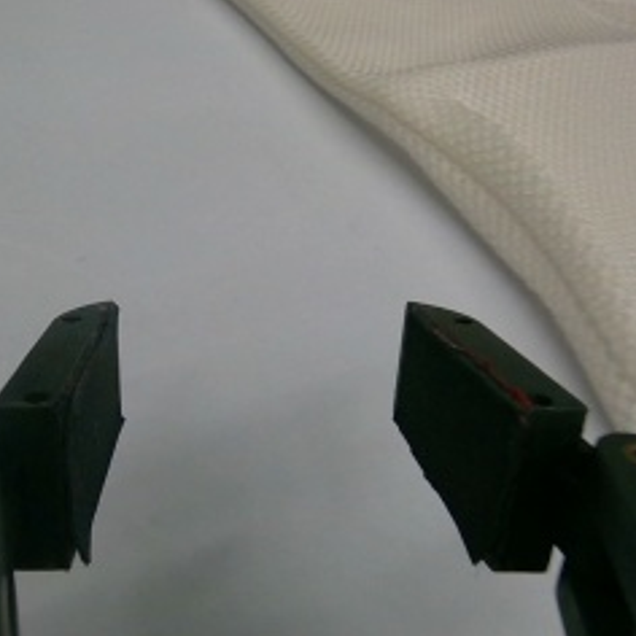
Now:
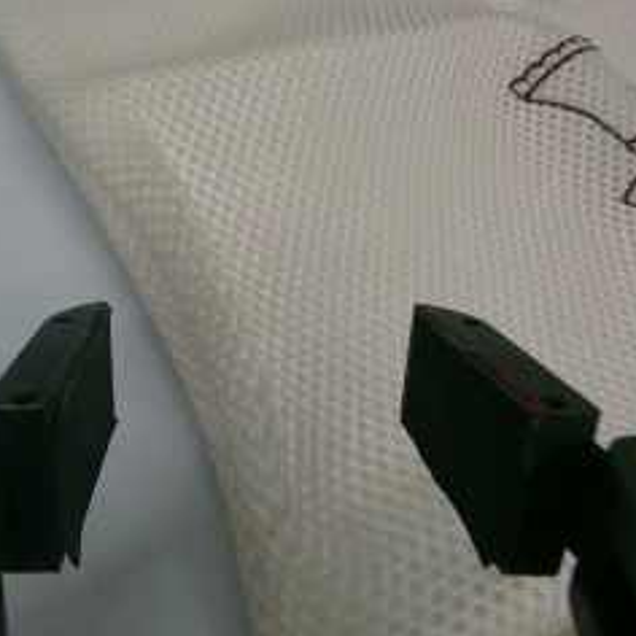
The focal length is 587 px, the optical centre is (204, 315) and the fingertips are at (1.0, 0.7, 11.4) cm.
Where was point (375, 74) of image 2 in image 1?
[606, 74]
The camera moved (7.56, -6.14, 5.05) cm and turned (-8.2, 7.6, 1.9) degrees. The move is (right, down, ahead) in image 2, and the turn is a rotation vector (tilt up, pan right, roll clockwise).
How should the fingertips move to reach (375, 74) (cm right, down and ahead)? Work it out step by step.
In image 1: (606, 74)
Lens distortion: small
With the camera's turn undone = (606, 74) rotated by (8.2, -7.6, -1.9) degrees = (515, -19)
Disparity in x = 515 - 375 = 140 px
Pixels from centre = 515 - 204 = 311 px
Depth = (focal length * move right - pixels from centre * move ahead) / disparity = (587 * 7.56 - 311 * 5.05) / 140 = (4437.72 - 1570.55) / 140 = 2867.17 / 140 = 20.5 cm
Right of the camera = (x - centre x) * depth / focal length = (375 - 204) * 20.5 / 587 = 6.0 cm
Down from the camera = (y - centre y) * depth / focal length = (74 - 315) * 20.5 / 587 = -8.4 cm
From the fingertips = (right, down, depth) - fingertips = (6.0, -8.4, 20.5) - (1.0, 0.7, 11.4) = (5.0, -9.1, 9.1) cm
Between the fingers? no
